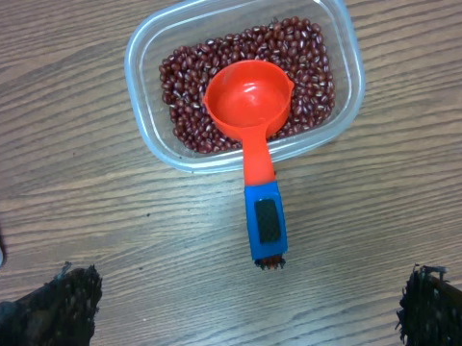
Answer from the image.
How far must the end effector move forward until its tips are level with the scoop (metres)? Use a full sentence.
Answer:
Looking down the gripper's axis, the fingertips are behind the scoop by 0.184 m.
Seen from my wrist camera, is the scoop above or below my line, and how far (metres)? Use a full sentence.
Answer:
To bring the jaws onto the scoop vertically in the wrist view, the gripper should travel 0.022 m up.
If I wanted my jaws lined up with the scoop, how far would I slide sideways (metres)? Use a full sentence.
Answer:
Measured left/right from the fingertips, the scoop sits 0.007 m left.
